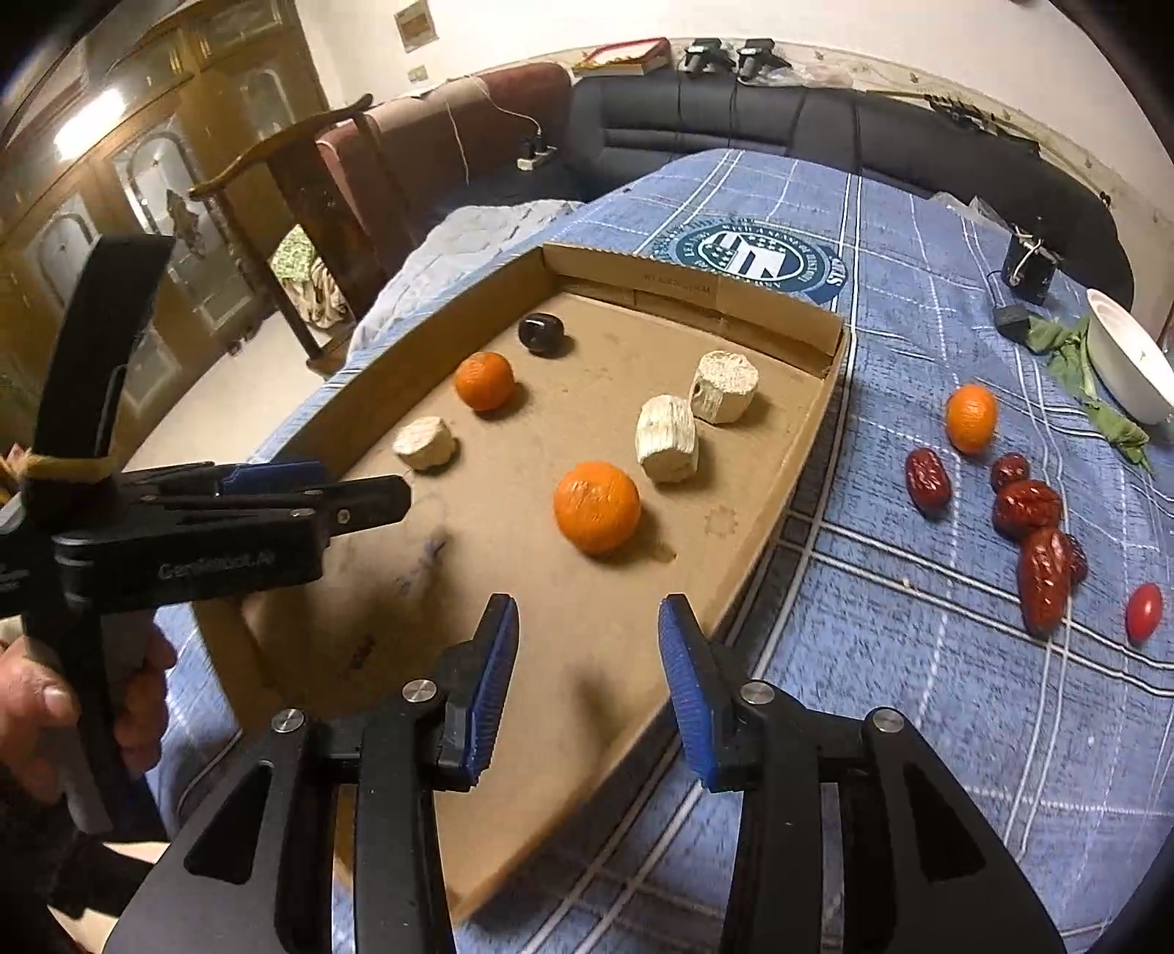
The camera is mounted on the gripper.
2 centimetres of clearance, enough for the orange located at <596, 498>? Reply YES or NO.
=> NO.
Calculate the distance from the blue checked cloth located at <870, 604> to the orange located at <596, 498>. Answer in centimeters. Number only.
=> 11.3
